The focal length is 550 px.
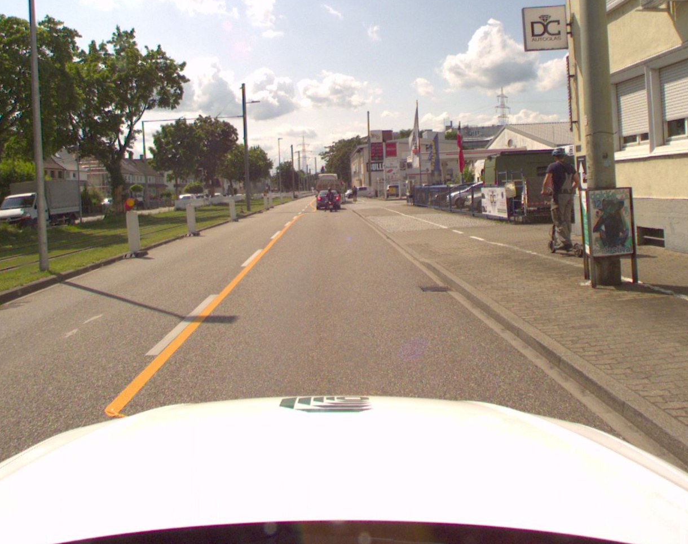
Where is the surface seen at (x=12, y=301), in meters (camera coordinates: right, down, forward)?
(-5.50, 0.45, 8.93)

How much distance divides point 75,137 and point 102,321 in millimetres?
34459

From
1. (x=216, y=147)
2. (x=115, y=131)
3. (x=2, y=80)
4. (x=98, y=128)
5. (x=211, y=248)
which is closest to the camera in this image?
(x=211, y=248)

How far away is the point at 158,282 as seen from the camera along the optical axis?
956 centimetres

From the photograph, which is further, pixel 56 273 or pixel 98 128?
pixel 98 128

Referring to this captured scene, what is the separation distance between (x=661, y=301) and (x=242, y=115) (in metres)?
39.2

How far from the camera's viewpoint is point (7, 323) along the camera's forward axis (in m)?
7.14

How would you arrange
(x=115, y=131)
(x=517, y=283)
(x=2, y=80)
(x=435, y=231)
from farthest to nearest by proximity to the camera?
(x=115, y=131)
(x=2, y=80)
(x=435, y=231)
(x=517, y=283)

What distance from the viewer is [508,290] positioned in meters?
7.68

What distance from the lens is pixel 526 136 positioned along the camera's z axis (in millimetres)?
60904

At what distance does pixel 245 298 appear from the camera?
7814 millimetres

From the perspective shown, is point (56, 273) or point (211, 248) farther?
point (211, 248)

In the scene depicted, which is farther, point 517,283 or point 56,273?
point 56,273

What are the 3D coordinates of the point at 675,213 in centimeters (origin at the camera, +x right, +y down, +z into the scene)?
(566, -104, 964)

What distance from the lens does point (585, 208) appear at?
7.38 m

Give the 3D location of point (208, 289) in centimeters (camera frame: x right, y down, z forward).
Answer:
(-214, 23, 857)

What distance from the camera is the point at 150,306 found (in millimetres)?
7509

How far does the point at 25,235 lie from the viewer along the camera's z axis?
23773 millimetres

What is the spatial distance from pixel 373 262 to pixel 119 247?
8.62 metres

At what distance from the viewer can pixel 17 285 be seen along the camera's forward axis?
9614 mm

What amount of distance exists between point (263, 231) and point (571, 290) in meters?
14.2

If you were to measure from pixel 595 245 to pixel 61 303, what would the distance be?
7.65m

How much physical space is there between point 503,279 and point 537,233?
6.86m
